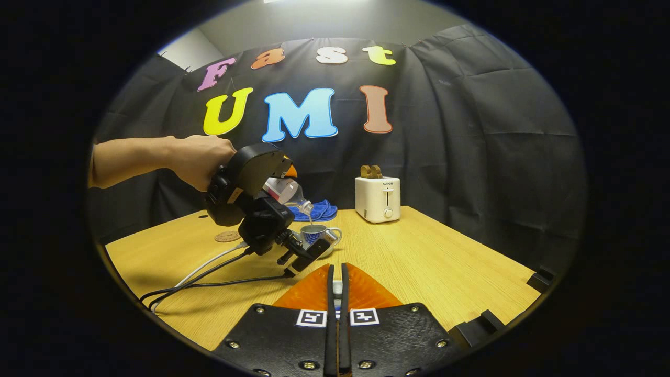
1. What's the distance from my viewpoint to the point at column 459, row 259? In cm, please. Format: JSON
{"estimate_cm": 24.8}
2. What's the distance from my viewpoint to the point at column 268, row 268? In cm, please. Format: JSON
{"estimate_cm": 28.2}
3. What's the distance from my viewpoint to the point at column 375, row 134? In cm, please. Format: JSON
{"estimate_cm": 74.7}
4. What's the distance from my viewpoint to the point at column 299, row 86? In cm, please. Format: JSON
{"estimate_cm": 68.1}
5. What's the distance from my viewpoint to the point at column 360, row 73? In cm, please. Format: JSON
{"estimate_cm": 69.1}
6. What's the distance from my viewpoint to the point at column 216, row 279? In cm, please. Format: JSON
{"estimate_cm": 21.3}
